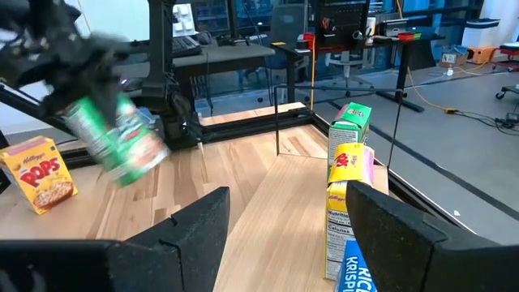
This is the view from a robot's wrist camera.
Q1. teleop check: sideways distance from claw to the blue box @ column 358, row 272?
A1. right 4.1 cm

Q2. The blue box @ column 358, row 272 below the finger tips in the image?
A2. yes

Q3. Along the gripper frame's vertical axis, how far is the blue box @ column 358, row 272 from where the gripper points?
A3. down 6.0 cm

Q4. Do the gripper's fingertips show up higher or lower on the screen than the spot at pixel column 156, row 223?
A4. higher

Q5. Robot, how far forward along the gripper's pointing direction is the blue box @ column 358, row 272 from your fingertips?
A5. 1.5 cm

